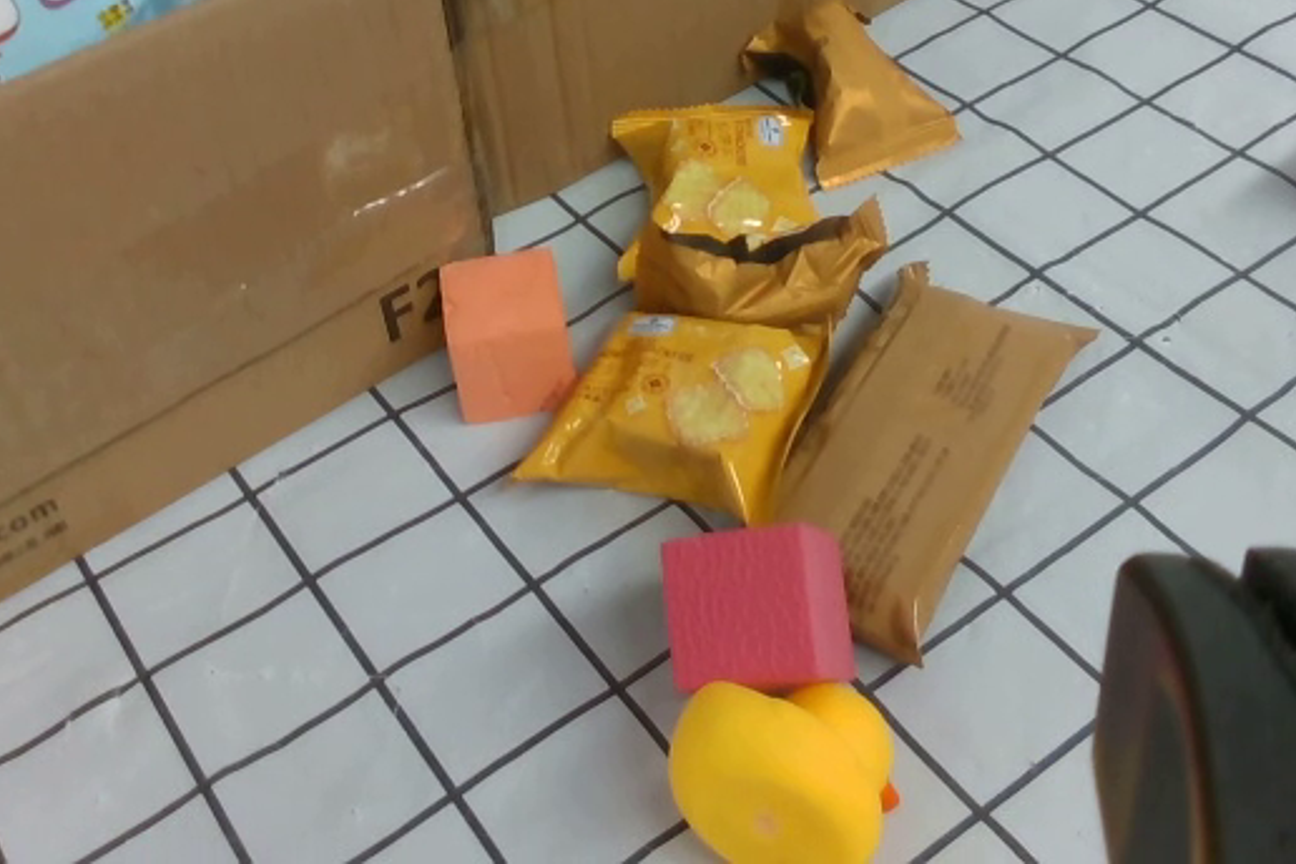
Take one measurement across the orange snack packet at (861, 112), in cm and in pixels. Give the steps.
Actual span ≈ 6.3 cm
Endpoints: (801, 21), (895, 163)
Span in pixels = √((895 - 801)² + (163 - 21)²) = 170 px
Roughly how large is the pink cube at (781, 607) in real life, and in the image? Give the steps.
Actual span ≈ 4.3 cm
Endpoints: (670, 620), (845, 600)
Span in pixels = √((845 - 670)² + (620 - 600)²) = 176 px
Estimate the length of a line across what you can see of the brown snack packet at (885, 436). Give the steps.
Actual span ≈ 5.3 cm
Endpoints: (826, 405), (992, 493)
Span in pixels = √((992 - 826)² + (493 - 405)²) = 188 px
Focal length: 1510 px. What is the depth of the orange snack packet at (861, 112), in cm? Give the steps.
Distance from the camera = focal length · actual span / span in pixels = 1510 · 6.3 / 170 = 56.0 cm
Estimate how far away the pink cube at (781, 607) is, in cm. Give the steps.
Distance from the camera = focal length · actual span / span in pixels = 1510 · 4.3 / 176 = 36.9 cm
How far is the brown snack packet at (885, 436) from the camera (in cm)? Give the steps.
Distance from the camera = focal length · actual span / span in pixels = 1510 · 5.3 / 188 = 42.6 cm
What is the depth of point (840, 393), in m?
0.440
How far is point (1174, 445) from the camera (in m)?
0.434
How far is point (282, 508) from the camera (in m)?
0.453
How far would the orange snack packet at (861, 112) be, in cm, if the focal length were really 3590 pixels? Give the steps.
Distance from the camera = focal length · actual span / span in pixels = 3590 · 6.3 / 170 = 133.0 cm
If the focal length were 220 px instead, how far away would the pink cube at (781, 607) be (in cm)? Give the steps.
Distance from the camera = focal length · actual span / span in pixels = 220 · 4.3 / 176 = 5.4 cm
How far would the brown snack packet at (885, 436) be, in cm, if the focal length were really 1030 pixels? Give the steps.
Distance from the camera = focal length · actual span / span in pixels = 1030 · 5.3 / 188 = 29.0 cm
